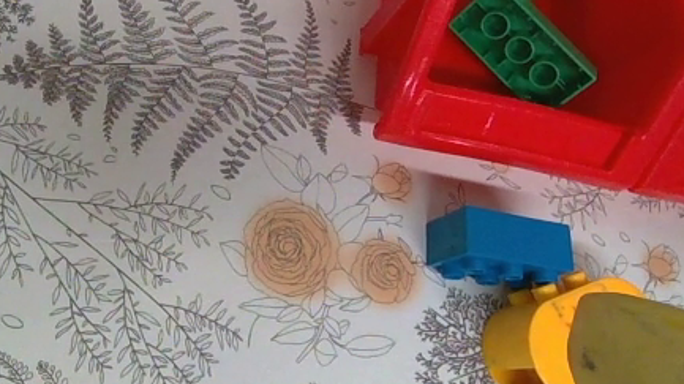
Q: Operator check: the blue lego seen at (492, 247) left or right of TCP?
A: right
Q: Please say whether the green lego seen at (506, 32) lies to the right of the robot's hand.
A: yes
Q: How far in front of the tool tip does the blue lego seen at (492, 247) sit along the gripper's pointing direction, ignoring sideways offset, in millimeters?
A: 120 millimeters
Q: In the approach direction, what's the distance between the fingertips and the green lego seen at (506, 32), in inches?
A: 8.0 inches
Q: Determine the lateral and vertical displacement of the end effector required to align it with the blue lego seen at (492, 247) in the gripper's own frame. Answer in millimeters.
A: 91 millimeters right, 81 millimeters down
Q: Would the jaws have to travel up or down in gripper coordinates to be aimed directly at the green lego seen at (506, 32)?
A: down
